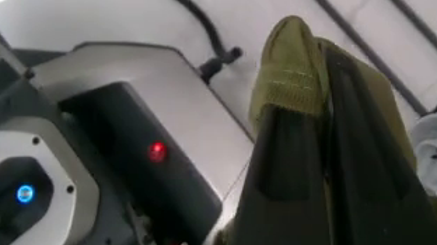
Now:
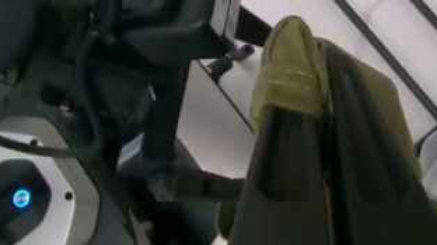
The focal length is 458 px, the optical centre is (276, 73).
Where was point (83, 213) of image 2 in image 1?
[84, 205]
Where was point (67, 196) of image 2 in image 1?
[69, 190]
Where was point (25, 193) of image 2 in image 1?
[29, 189]
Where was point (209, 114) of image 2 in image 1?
[201, 113]
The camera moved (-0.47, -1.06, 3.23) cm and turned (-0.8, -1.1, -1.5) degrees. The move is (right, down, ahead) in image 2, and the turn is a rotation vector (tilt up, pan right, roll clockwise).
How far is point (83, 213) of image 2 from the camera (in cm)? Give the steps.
Same point in image 1: (84, 205)
Lens distortion: small
With the camera's turn undone = (84, 205) rotated by (0.8, 1.1, 1.5) degrees = (92, 192)
Shift in y = 192 - 213 = -21 px
Pixels from centre = 192 - 73 = 119 px
Depth = (focal length * move down - pixels from centre * move ahead) / shift = (458 * (-1.06) - 119 * 3.23) / (-21) = (-485.48 - 384.37) / (-21) = -869.85 / (-21) = 41.4 cm
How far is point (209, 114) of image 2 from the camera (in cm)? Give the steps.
Same point in image 1: (201, 113)
Lens distortion: small
With the camera's turn undone = (201, 113) rotated by (0.8, 1.1, 1.5) degrees = (209, 105)
Shift in y = 105 - 114 = -9 px, too small to triangulate
Estimated depth ~ 67.7 cm
